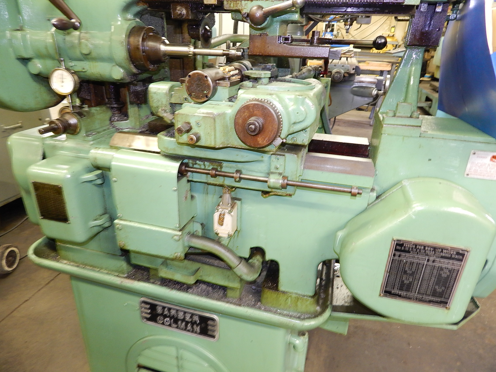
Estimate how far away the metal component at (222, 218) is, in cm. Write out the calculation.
Opposite edges: (222, 210), (220, 225)
Actual span ~ 3.3 cm
Apparent span = sqrt((222 - 220)**2 + (225 - 210)**2) = 15 px
Focal length ~ 330 px
Depth = focal length * actual span / apparent span = 330 * 3.3 / 15 = 72.6 cm
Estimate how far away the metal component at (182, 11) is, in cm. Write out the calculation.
Opposite edges: (170, 10), (190, 11)
Actual span ~ 5.6 cm
Apparent span = sqrt((190 - 170)**2 + (11 - 10)**2) = 20 px
Depth = focal length * actual span / apparent span = 330 * 5.6 / 20 = 92.4 cm
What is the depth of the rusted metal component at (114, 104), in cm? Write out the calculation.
Opposite edges: (112, 82), (117, 121)
Actual span ~ 12.1 cm
Apparent span = sqrt((117 - 112)**2 + (121 - 82)**2) = 39 px
Depth = focal length * actual span / apparent span = 330 * 12.1 / 39 = 102.4 cm
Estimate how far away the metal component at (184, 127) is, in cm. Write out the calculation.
Opposite edges: (177, 132), (190, 124)
Actual span ~ 3.3 cm
Apparent span = sqrt((190 - 177)**2 + (132 - 124)**2) = 15 px
Depth = focal length * actual span / apparent span = 330 * 3.3 / 15 = 72.6 cm
